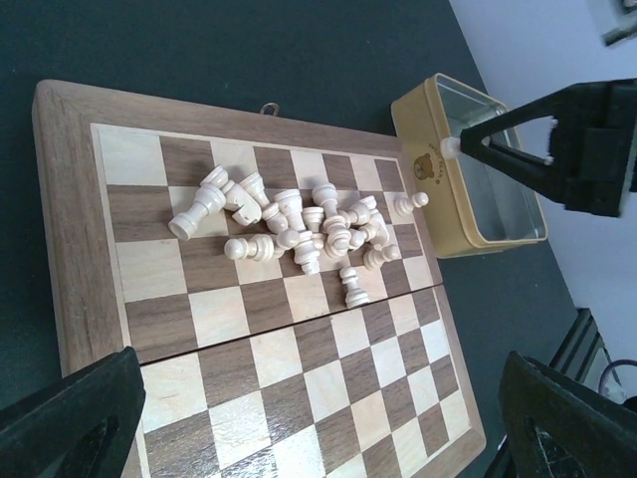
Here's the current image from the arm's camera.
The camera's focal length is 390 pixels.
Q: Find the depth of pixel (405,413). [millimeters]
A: about 280mm
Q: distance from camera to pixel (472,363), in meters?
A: about 0.393m
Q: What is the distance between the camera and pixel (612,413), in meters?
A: about 0.064m
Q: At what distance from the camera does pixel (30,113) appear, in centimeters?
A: about 19.9cm
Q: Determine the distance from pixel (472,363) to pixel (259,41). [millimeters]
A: about 362mm
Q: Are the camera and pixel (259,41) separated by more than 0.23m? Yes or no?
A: yes
